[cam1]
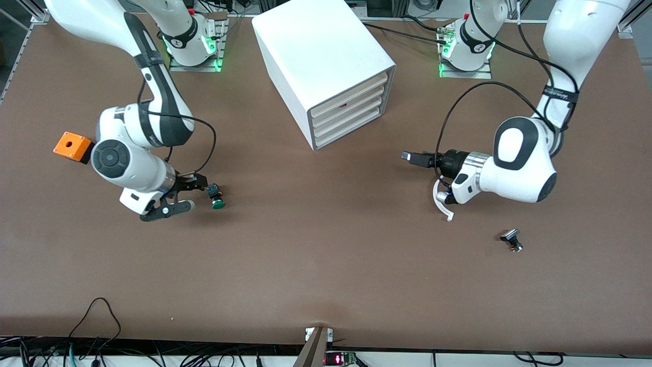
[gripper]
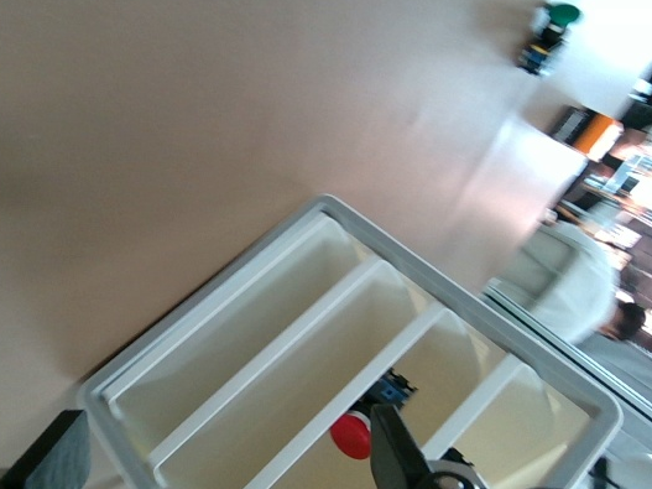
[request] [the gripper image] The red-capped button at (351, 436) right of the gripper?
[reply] Yes.
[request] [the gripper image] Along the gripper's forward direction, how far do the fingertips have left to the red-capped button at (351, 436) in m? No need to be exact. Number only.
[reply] 0.18
